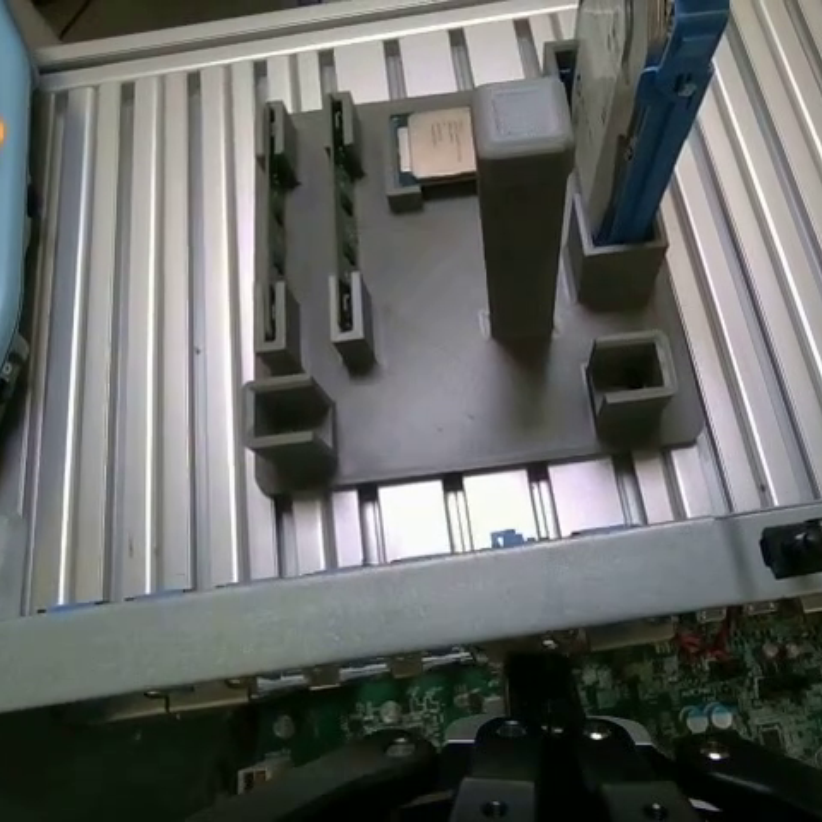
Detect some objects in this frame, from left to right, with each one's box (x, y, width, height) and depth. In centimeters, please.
- silver metal bar: [158, 75, 37, 514]; 33.7 cm
- black plastic part: [245, 373, 92, 122]; 30.4 cm
- black plastic part: [253, 279, 48, 98]; 30.9 cm
- black plastic part: [259, 101, 39, 91]; 34.5 cm
- black plastic part: [324, 92, 41, 88]; 35.0 cm
- black plastic part: [329, 271, 48, 104]; 31.3 cm
- silver metal bar: [334, 41, 55, 63]; 39.6 cm
- silver metal bar: [378, 480, 74, 83]; 30.6 cm
- silver metal bar: [399, 31, 58, 67]; 39.6 cm
- silver metal bar: [464, 21, 60, 65]; 39.5 cm
- silver metal bar: [464, 471, 74, 79]; 30.6 cm
- black plastic part: [543, 39, 36, 65]; 34.0 cm
- silver metal bar: [548, 459, 77, 79]; 30.6 cm
- black plastic part: [565, 176, 103, 136]; 31.8 cm
- black plastic part: [586, 331, 90, 116]; 30.6 cm

